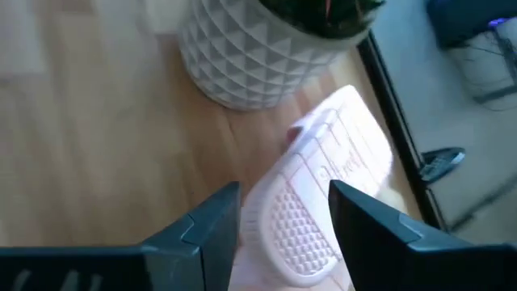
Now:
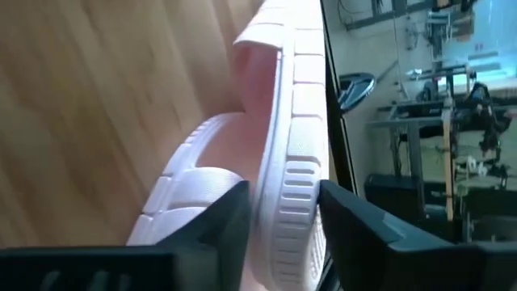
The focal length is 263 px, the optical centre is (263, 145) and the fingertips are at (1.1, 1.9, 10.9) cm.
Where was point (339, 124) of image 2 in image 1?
[425, 194]
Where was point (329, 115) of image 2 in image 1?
[408, 181]
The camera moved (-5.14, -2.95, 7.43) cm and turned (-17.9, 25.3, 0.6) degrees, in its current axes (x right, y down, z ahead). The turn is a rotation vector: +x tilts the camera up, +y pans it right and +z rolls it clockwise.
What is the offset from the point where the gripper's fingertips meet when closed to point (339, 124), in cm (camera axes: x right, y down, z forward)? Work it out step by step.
In image 1: (425, 194)
Lens distortion: small
Without the rotation = (425, 194) rotated by (17.9, -25.3, -0.6) degrees = (291, 108)
Parallax in x = 291 - 339 = -48 px
Pixels from centre = 291 - 263 = 28 px
Depth = (focal length * move right - pixels from centre * move ahead) / parallax = (263 * (-5.14) - 28 * 7.43) / (-48) = (-1351.82 - 208.04) / (-48) = -1559.86 / (-48) = 32.5 cm
Right of the camera ≈ 9.5 cm
Down from the camera ≈ -2.7 cm
From the fingertips = (right, down, depth) - fingertips = (9.5, -2.7, 32.5) - (1.1, 1.9, 10.9) = (8.4, -4.6, 21.6) cm
Between the fingers? no
